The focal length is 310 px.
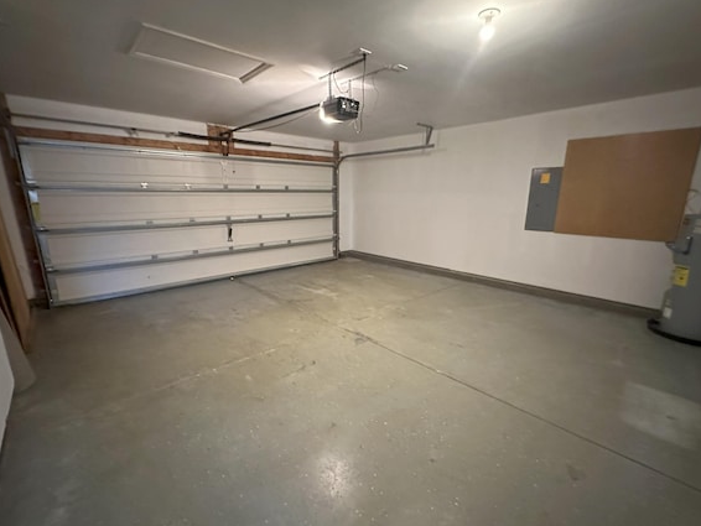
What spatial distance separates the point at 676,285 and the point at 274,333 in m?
3.89

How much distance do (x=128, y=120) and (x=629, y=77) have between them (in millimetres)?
5596

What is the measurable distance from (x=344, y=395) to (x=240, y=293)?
2821mm

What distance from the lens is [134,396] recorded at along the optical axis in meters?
2.13

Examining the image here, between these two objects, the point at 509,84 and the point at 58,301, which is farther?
the point at 58,301

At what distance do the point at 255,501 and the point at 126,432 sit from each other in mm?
978

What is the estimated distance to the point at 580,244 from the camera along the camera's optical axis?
4.01m

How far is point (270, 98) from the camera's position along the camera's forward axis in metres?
3.54

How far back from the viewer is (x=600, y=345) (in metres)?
2.90

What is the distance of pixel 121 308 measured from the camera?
12.8 ft

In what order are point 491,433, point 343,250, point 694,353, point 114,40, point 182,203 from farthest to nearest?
point 343,250
point 182,203
point 694,353
point 114,40
point 491,433

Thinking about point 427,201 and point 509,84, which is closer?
point 509,84

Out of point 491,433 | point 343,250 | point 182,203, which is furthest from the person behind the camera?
point 343,250

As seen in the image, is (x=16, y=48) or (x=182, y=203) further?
(x=182, y=203)

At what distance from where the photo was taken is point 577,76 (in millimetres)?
2815

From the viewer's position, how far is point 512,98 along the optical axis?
3.50 metres

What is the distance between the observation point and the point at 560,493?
1.45 meters

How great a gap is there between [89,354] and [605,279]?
218 inches

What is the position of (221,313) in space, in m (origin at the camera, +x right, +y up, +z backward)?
(-1.54, -0.61, -3.69)

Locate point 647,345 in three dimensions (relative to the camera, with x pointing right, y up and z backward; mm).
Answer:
(2732, -770, -2896)

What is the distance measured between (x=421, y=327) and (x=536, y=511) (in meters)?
2.00

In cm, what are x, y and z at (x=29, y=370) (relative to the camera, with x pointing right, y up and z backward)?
(-236, -79, -226)

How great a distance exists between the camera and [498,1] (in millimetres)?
1726
